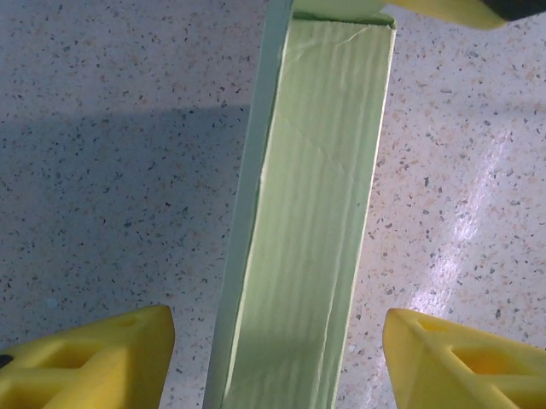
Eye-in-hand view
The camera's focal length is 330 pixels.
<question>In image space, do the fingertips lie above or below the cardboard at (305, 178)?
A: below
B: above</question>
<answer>A</answer>
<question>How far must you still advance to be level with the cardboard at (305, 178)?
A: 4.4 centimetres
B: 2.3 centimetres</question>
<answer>B</answer>
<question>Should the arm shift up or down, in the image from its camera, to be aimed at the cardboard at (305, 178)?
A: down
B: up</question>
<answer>B</answer>
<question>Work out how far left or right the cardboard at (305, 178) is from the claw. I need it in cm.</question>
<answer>right: 0.8 centimetres</answer>
